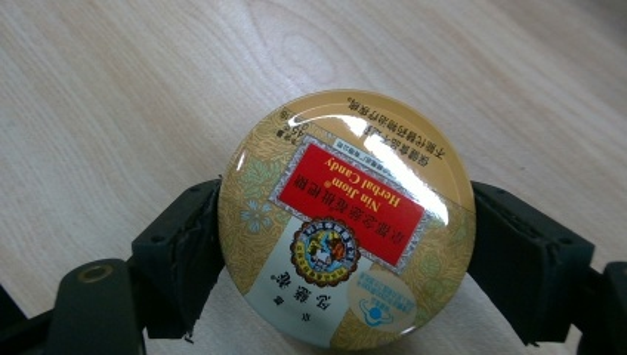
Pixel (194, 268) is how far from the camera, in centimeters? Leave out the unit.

7.1

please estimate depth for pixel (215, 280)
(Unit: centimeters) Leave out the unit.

8.2

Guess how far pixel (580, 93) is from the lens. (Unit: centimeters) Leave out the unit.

11.7

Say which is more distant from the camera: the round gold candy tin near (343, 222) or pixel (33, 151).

pixel (33, 151)

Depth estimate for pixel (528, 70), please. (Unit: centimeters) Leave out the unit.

11.8

